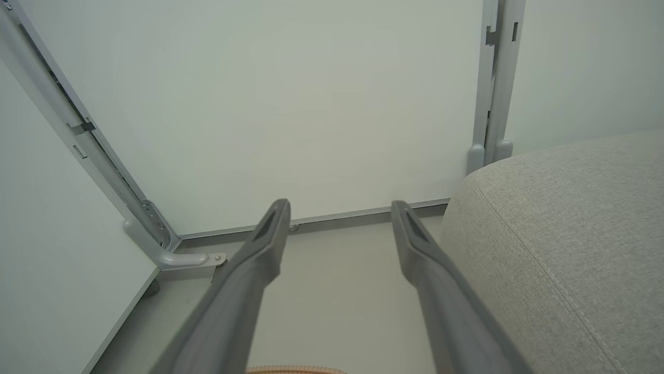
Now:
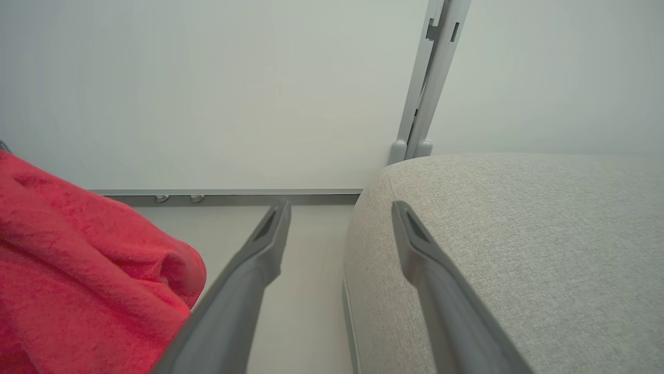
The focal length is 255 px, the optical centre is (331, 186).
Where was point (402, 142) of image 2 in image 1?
[479, 146]
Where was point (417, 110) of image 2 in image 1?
[489, 112]
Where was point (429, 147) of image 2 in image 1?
[509, 146]
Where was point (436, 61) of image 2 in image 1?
[500, 62]
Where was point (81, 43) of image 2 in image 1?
[202, 119]
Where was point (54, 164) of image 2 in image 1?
[186, 213]
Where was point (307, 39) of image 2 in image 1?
[373, 74]
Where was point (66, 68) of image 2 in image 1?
[192, 139]
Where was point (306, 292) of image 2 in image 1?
[407, 305]
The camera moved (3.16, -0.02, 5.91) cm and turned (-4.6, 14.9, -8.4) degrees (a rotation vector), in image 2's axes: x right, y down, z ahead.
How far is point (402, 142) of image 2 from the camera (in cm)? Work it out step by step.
In image 1: (479, 146)
Lens distortion: small
With the camera's turn undone = (479, 146) rotated by (4.6, -14.9, 8.4) degrees = (407, 146)
Parallax in x = 407 − 402 = 5 px, too small to triangulate
Depth by eye ≈ 63.7 cm
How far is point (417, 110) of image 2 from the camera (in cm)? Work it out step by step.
In image 1: (489, 112)
Lens distortion: small
With the camera's turn undone = (489, 112) rotated by (4.6, -14.9, 8.4) degrees = (420, 117)
Parallax in y = 117 − 110 = 7 px, too small to triangulate
Depth by eye ≈ 60.9 cm
